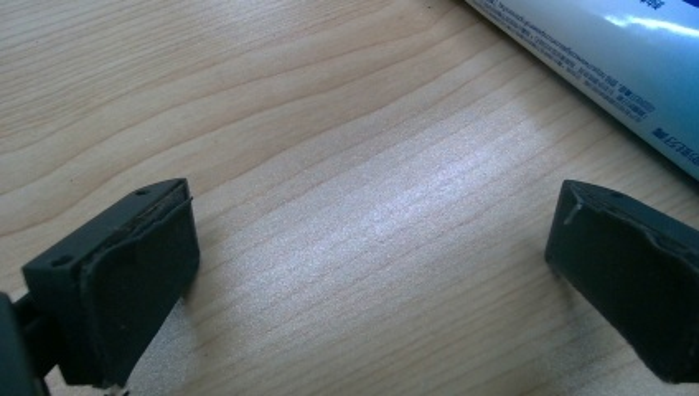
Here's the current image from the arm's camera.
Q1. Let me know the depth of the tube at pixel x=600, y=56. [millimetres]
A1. around 102 mm

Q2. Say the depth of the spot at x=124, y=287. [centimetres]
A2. around 6.2 cm

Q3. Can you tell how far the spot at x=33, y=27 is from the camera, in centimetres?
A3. around 12.7 cm

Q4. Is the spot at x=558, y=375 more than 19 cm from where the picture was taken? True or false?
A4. false

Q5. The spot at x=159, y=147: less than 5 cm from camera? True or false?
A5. false

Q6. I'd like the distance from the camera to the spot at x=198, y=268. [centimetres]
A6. around 9.6 cm

